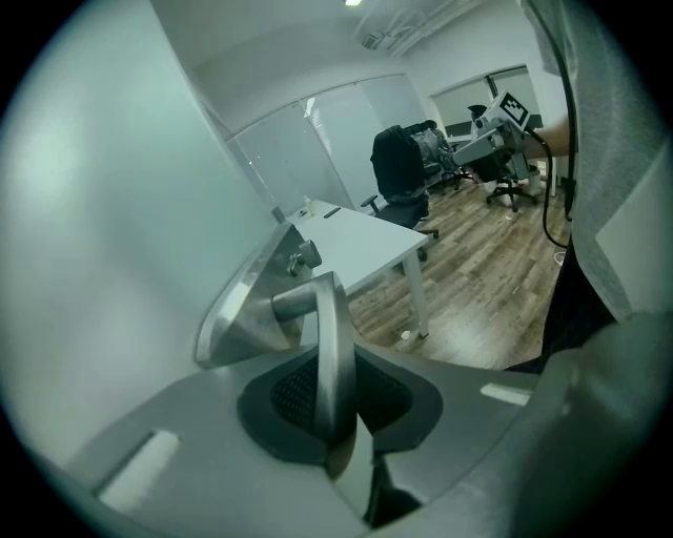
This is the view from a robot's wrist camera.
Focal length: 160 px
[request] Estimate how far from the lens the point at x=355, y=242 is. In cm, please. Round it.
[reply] about 69 cm
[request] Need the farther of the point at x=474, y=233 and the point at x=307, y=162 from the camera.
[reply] the point at x=307, y=162
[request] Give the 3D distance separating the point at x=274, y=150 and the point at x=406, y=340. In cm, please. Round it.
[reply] about 280 cm
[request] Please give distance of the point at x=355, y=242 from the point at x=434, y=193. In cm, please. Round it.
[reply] about 244 cm
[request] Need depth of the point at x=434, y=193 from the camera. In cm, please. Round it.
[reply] about 223 cm
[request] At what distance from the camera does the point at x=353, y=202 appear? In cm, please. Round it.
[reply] about 263 cm
